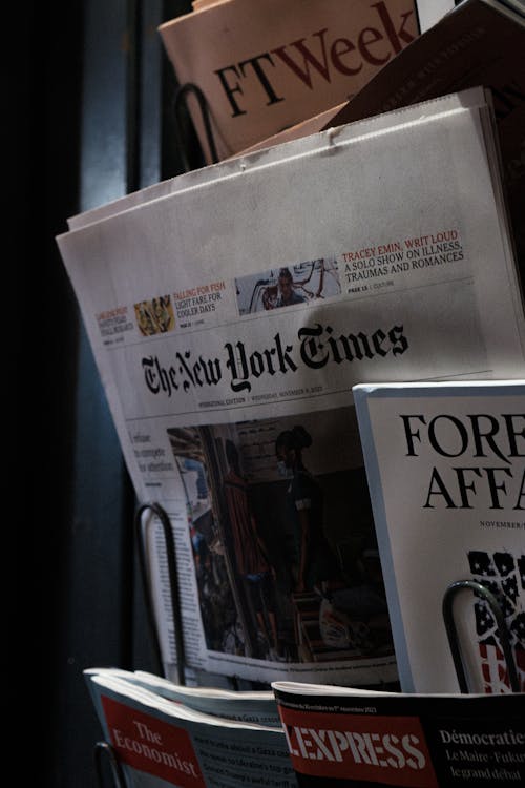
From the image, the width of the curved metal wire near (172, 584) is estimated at 3 cm.
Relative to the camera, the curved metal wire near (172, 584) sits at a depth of 97 cm.
